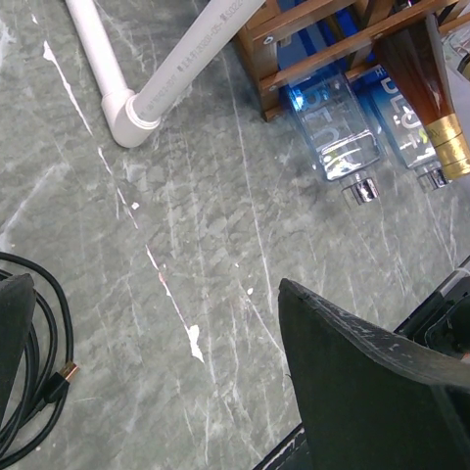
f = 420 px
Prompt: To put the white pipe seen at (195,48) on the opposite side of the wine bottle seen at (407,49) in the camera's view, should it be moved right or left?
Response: right

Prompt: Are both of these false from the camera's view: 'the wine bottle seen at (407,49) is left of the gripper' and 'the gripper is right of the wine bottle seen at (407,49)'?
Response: yes

